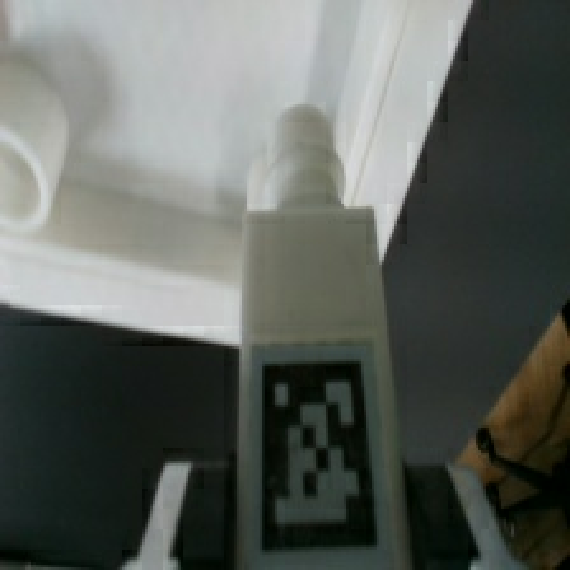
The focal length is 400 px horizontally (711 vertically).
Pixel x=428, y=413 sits 31 cm from the camera.
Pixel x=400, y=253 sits 23 cm from the camera.
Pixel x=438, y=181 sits 21 cm from the camera.
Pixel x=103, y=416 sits 29 cm from the camera.
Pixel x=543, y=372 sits 159 cm from the camera.
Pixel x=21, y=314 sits 24 cm from the camera.
